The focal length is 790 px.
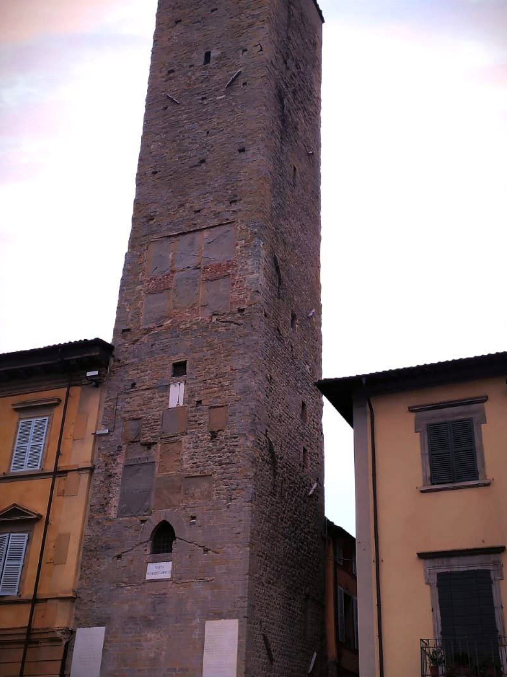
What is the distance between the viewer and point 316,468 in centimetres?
2370

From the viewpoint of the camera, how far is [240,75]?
87.2ft

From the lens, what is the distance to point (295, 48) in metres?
29.7

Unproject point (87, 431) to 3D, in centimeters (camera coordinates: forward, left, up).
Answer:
(2161, 452, -255)

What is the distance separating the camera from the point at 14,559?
20.2 meters

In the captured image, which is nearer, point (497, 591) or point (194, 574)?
point (497, 591)

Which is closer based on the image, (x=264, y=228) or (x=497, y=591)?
(x=497, y=591)

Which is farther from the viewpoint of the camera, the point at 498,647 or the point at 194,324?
the point at 194,324

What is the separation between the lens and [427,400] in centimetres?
1799

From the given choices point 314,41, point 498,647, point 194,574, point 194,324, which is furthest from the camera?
point 314,41

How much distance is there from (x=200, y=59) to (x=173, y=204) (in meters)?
6.31

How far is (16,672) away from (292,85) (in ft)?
68.1

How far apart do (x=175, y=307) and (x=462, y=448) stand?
9524mm

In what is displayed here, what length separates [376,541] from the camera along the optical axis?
16.8m

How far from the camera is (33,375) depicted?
22936 mm

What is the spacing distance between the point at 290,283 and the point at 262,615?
1021 cm

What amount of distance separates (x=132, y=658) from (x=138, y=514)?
349cm

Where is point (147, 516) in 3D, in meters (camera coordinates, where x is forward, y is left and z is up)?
(19.78, 2.65, -4.46)

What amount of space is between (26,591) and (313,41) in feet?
76.6

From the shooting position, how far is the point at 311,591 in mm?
21629

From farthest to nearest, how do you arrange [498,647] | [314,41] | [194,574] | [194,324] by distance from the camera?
[314,41] > [194,324] > [194,574] > [498,647]

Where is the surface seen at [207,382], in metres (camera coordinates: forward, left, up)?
(21.13, 1.22, -1.18)

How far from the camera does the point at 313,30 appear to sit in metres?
32.4
